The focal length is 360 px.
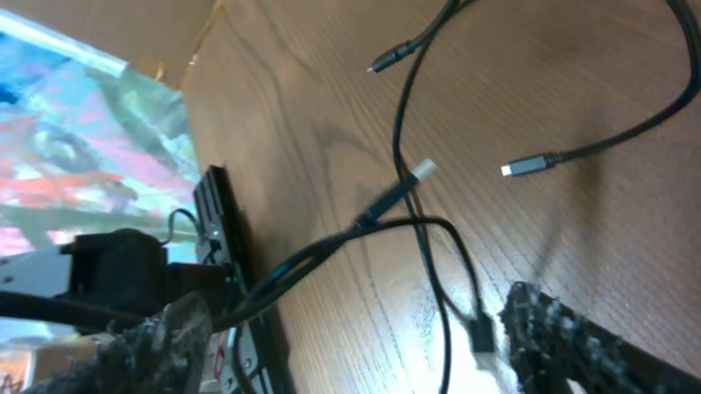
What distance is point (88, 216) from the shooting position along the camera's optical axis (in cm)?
91.1

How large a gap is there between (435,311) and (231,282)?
0.23 m

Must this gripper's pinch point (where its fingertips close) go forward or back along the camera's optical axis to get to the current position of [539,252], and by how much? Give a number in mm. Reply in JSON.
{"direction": "forward", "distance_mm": 115}

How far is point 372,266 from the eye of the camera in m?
0.29

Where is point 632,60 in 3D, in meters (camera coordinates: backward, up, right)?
(-0.198, 0.076, 0.161)

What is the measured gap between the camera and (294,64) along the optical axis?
0.45 meters

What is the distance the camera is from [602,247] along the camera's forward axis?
0.19m

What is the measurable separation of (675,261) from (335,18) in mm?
382

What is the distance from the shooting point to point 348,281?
1.011 ft

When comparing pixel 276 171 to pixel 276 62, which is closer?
pixel 276 171

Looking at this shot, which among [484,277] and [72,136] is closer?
[484,277]

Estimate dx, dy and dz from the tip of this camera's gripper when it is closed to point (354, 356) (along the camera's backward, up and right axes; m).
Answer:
(-0.192, -0.096, 0.006)

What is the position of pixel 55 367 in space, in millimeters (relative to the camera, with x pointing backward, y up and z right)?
(-251, -122, -208)

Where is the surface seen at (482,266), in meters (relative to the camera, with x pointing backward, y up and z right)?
(-0.231, -0.046, 0.088)

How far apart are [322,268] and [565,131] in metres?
0.23

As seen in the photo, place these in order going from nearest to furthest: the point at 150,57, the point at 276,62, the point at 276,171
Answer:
the point at 276,171
the point at 276,62
the point at 150,57

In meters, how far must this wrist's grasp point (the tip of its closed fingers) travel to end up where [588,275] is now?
0.16

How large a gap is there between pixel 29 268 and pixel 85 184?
0.69 meters

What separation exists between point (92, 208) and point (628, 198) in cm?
107.4

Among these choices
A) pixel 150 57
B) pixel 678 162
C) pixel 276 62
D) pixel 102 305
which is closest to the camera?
pixel 678 162

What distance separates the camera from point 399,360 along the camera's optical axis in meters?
0.26

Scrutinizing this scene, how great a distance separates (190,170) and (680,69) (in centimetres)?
96.4

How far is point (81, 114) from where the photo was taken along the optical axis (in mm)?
738

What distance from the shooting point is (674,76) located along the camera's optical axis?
184 mm

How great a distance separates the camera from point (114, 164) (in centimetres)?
84.6

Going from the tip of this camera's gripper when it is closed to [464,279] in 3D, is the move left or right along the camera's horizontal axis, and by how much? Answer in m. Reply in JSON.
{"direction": "right", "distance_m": 0.079}

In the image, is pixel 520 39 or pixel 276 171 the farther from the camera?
pixel 276 171
